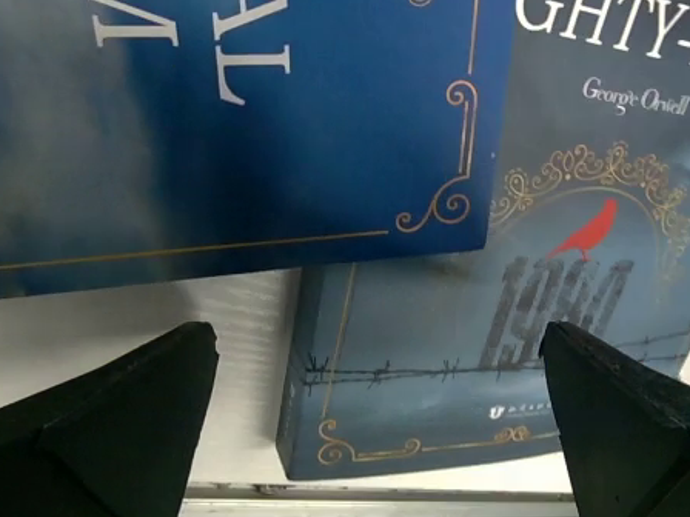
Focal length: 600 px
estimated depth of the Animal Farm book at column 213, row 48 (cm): 10.6
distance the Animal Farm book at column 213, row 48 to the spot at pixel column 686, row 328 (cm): 17.4
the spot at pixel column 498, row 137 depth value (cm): 12.8
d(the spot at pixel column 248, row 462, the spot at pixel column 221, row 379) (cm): 3.3
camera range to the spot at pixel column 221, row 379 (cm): 15.7
